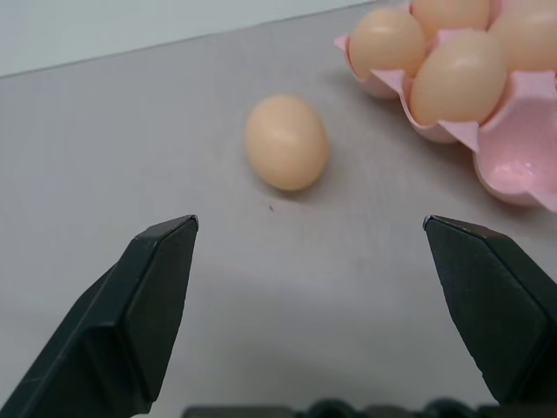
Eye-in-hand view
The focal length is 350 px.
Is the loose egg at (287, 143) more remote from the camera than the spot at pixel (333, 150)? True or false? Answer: false
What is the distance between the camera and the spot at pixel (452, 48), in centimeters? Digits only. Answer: 15.2
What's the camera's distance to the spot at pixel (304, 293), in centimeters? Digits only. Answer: 14.1
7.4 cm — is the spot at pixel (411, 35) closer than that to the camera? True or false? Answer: false
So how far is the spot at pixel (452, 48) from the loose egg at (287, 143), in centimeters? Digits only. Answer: 8.7
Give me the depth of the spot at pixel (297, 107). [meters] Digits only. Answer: 0.156
